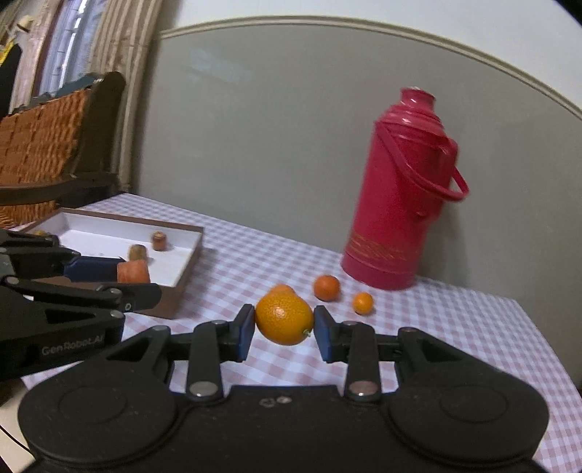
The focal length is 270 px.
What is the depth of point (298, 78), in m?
0.55
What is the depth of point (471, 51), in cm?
39.2
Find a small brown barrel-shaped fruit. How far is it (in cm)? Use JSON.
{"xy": [158, 237], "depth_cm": 43.8}
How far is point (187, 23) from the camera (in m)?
0.61
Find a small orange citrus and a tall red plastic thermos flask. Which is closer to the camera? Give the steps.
Small orange citrus: at (283, 317), depth ≈ 13.5 cm
Tall red plastic thermos flask: at (386, 257), depth ≈ 45.4 cm
Depths: 13.5 < 45.4
Closer to the camera: small orange citrus
